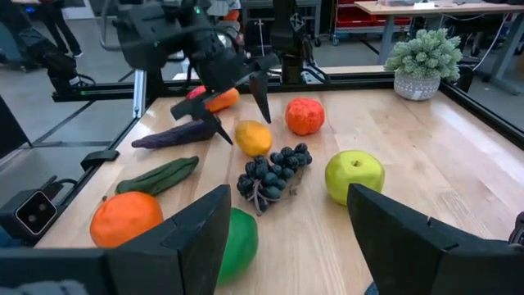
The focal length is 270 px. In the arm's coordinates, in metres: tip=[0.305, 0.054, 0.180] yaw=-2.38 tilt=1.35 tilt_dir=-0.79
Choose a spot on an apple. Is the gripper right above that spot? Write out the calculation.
Apple: pixel (354, 167)
Spot straight below the gripper: below the image
Offset right in the image ≈ 0.093 m
Offset up in the image ≈ 0.181 m
Image right, in the arm's axes = (cos(yaw), sin(yaw)) = (cos(-2.38), sin(-2.38)) = (-0.724, -0.690)
Image up, in the arm's axes = (-sin(yaw), cos(yaw)) = (0.690, -0.724)
Move = offset right × image right + offset up × image up = 0.093 × (-0.724, -0.690) + 0.181 × (0.690, -0.724) = (0.058, -0.195) m
New position = tip + move = (0.305, 0.054) + (0.058, -0.195) = (0.363, -0.141) m
Distance to move = √(0.058² + (-0.195)²) = 0.203 m
Lined up (within 0.02 m)? 0.203 ≥ 0.02, so no
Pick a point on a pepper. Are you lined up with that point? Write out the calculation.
Pepper: pixel (166, 175)
Spot straight below the gripper: below the image
Offset right in the image ≈ -0.168 m
Offset up in the image ≈ 0.227 m
Image right, in the arm's axes = (cos(yaw), sin(yaw)) = (cos(-2.38), sin(-2.38)) = (-0.724, -0.690)
Image up, in the arm's axes = (-sin(yaw), cos(yaw)) = (0.690, -0.724)
Move = offset right × image right + offset up × image up = -0.168 × (-0.724, -0.690) + 0.227 × (0.690, -0.724) = (0.278, -0.048) m
New position = tip + move = (0.305, 0.054) + (0.278, -0.048) = (0.583, 0.006) m
Distance to move = √(0.278² + (-0.048)²) = 0.282 m
Lined up (within 0.02 m)? 0.282 ≥ 0.02, so no
